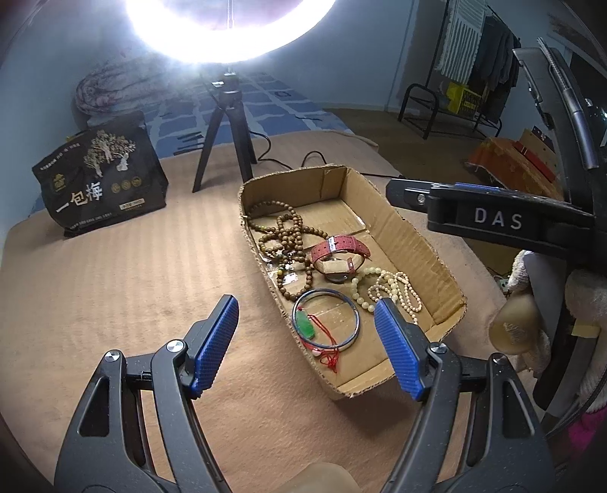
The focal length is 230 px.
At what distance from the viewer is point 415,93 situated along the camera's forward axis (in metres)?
1.618

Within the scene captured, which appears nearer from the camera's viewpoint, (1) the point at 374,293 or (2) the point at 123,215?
(1) the point at 374,293

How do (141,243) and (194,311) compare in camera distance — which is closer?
(194,311)

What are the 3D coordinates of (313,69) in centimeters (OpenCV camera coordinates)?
(6.6, -122.1, 136.4)

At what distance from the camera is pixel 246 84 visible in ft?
3.023

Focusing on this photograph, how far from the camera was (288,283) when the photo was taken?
265 millimetres

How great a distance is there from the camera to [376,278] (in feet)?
0.922

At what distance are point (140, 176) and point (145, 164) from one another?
21 millimetres

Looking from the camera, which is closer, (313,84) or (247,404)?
(247,404)

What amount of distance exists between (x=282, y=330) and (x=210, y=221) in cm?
18.9

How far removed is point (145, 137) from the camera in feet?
0.840

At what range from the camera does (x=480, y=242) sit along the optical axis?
2.815 feet

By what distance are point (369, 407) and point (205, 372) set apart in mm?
194

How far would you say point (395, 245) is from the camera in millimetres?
290

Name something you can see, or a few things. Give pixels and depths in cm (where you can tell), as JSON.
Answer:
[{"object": "red-strapped watch", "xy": [342, 246], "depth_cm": 23.4}, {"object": "open cardboard box", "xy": [413, 243], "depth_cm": 26.4}, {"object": "pale bead bracelet", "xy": [360, 287]}, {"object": "black snack bag", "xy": [101, 185]}, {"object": "metal bangle", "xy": [326, 291]}, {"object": "green pendant", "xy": [305, 325], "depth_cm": 22.5}]

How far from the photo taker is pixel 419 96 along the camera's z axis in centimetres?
165.4

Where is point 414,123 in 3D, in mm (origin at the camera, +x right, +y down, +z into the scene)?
(953, -1003, 1683)

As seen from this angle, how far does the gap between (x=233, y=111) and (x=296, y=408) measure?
1.166ft
